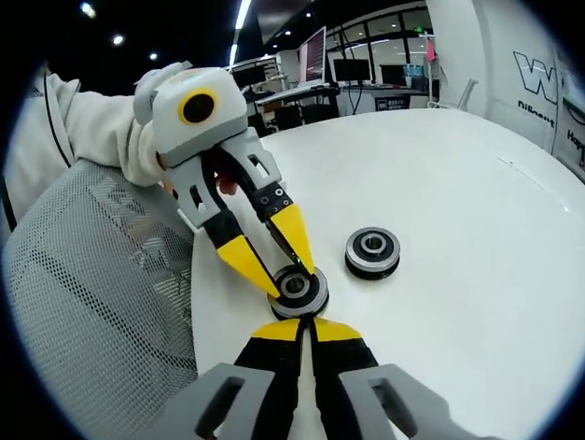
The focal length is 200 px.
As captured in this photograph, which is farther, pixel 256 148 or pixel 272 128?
pixel 272 128

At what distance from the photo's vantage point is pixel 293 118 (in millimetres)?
3263

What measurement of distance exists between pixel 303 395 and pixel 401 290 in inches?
3.88

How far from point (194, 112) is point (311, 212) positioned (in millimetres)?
153

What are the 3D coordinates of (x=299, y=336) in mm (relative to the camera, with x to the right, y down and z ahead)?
(3, 55, 82)

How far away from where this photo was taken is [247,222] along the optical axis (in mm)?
228

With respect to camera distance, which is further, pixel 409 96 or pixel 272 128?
pixel 272 128

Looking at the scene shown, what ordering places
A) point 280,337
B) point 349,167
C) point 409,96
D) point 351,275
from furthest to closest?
point 409,96 → point 349,167 → point 351,275 → point 280,337

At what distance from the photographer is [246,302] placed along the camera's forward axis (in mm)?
146

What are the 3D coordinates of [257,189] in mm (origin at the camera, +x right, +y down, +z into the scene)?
(-24, -22, 137)

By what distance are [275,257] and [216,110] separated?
132mm

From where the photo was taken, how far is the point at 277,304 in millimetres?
120

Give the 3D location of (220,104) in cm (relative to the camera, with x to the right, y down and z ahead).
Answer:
(-5.1, -8.1, 11.6)

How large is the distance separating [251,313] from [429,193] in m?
0.23

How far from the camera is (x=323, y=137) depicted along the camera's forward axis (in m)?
0.42

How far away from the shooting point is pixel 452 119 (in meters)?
0.47

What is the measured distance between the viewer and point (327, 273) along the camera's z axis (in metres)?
0.15

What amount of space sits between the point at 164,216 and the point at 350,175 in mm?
261

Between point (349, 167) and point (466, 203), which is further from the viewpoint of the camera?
point (349, 167)

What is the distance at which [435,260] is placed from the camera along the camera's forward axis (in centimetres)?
13.1

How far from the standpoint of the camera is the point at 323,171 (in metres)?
0.28

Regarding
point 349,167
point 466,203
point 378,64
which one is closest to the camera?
point 466,203

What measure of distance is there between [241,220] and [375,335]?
18.8 cm
